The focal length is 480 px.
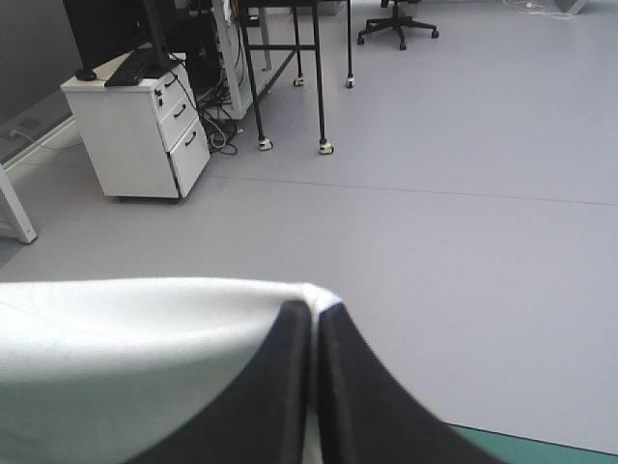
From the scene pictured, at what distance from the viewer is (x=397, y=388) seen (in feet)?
0.26

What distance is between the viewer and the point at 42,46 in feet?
8.14

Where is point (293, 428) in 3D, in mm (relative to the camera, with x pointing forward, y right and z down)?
(69, -2, 31)

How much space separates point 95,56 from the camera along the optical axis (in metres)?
1.67

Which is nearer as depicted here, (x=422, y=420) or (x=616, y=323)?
(x=422, y=420)

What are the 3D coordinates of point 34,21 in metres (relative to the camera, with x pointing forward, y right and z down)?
(2.408, -1.369, -0.940)

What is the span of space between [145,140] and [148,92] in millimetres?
180

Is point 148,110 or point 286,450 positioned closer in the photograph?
point 286,450

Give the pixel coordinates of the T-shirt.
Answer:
(126, 349)

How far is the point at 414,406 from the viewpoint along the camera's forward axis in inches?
2.94

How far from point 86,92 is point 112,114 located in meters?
0.10

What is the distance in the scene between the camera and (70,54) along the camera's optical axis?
263.6cm

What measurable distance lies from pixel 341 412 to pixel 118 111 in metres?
1.65

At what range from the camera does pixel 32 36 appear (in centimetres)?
241.6

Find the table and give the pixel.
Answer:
[541, 448]

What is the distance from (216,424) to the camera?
0.07 meters

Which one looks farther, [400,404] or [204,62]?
[204,62]

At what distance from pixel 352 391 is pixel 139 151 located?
5.519ft

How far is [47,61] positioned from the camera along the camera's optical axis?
2.52 metres
